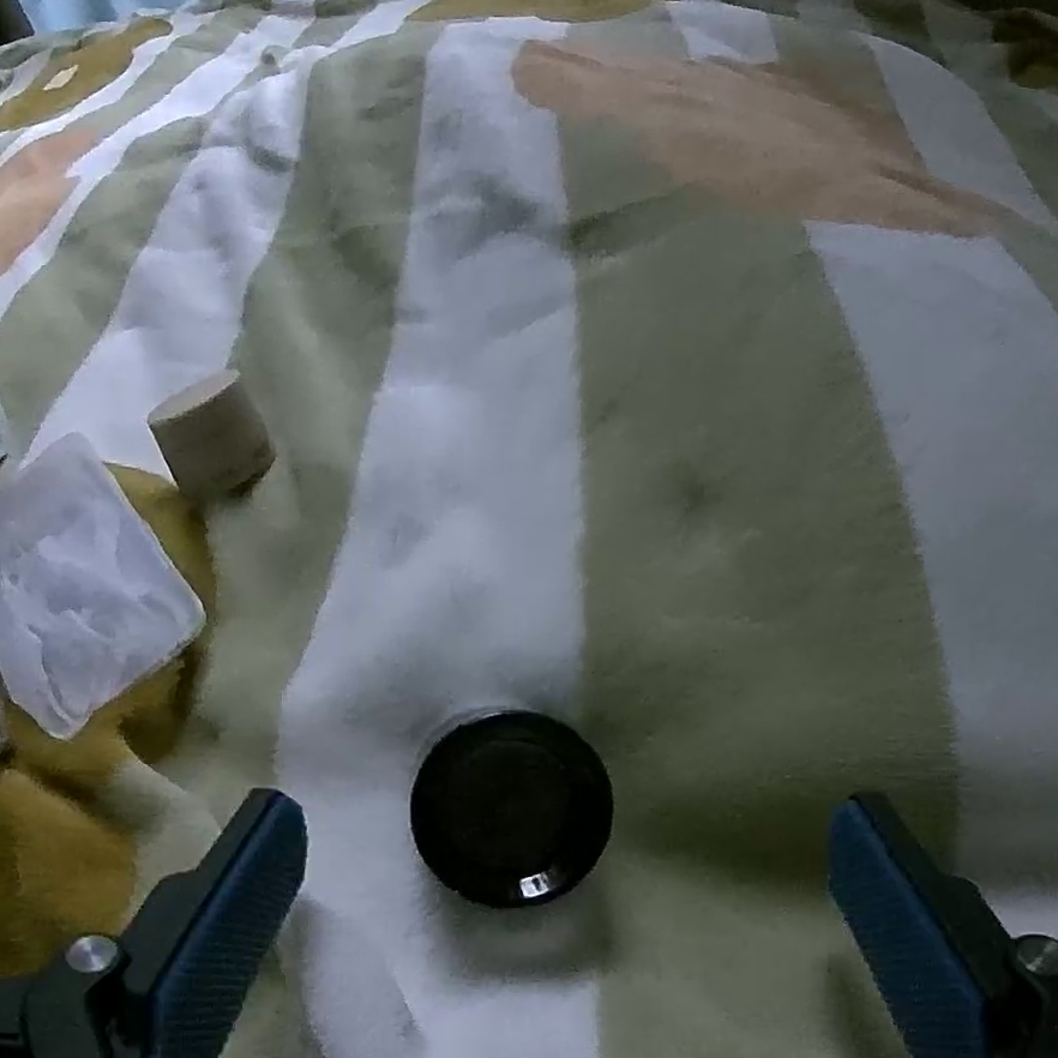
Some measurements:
Consider two claims. First: the beige cylinder near (211, 439) is farther from the lens than the black round jar. Second: the black round jar is farther from the lens than the beige cylinder near (211, 439). Which one is correct, the second claim or the first claim?
The first claim.

If the robot grabbed the beige cylinder near (211, 439) when it meant to grab the black round jar, did it err to the left or right?
Left.

To carry something from the black round jar over to the beige cylinder near (211, 439), which direction in the camera image does the arm travel, right or left?
Left.

